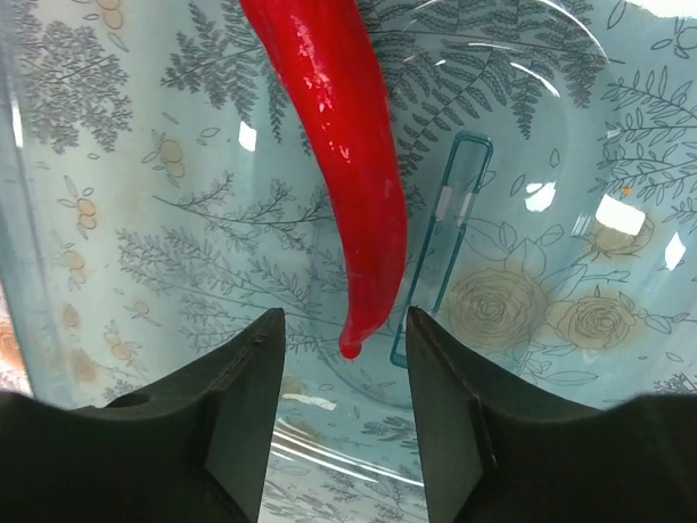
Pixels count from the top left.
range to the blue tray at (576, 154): 6 in
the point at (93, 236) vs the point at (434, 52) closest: The point at (434, 52)
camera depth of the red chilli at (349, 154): 5 in
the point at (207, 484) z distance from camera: 3 in
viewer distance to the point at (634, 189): 6 in
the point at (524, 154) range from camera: 6 in
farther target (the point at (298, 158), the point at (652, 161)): The point at (298, 158)
